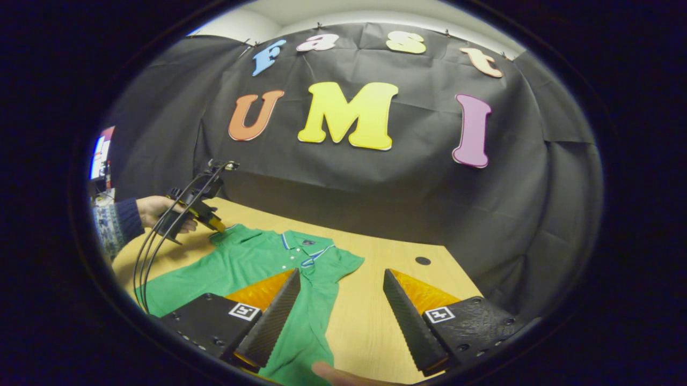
Pixel (359,225) lies at roughly 62.8 cm from the camera.
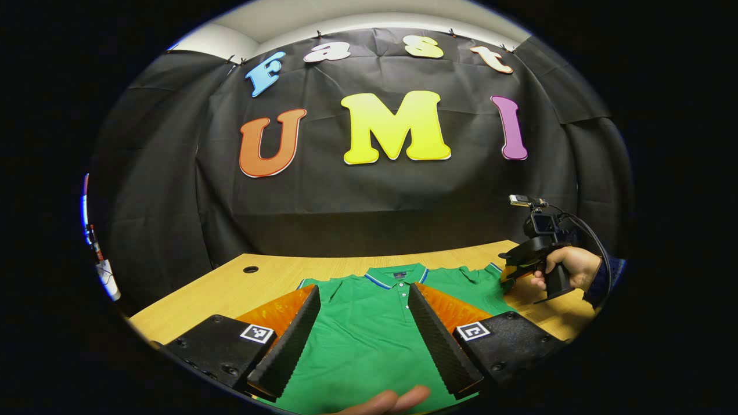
Pixel (226,127) lies at roughly 55.6 cm from the camera.
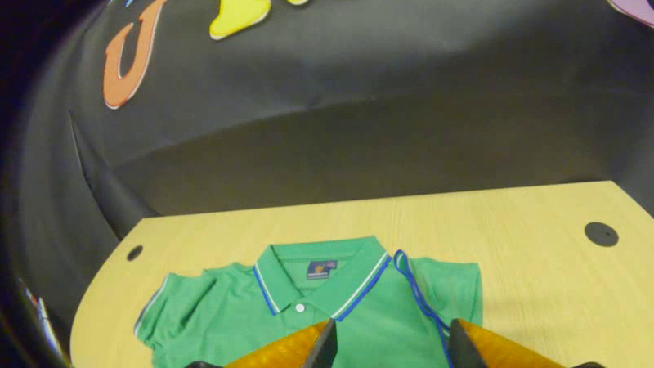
Pixel (288,315) lies at roughly 23.9 cm from the camera.
